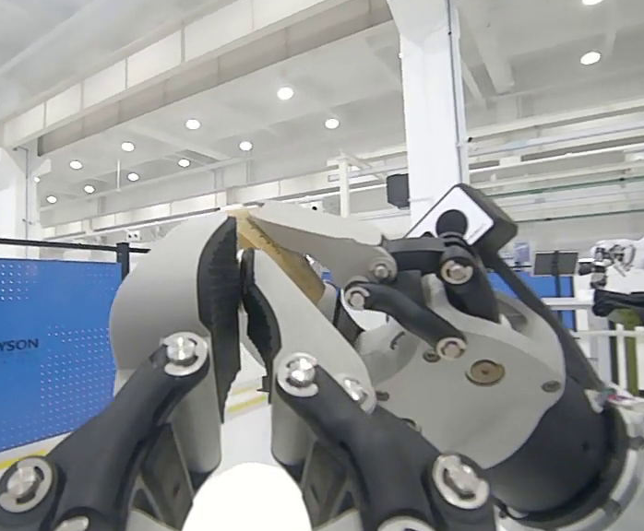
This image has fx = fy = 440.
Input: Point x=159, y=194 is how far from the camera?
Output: 6.47 m.
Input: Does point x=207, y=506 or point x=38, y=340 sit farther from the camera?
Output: Point x=38, y=340.
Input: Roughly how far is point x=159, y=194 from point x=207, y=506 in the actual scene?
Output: 6.53 m.
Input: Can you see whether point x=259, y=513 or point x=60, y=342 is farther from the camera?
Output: Point x=60, y=342.
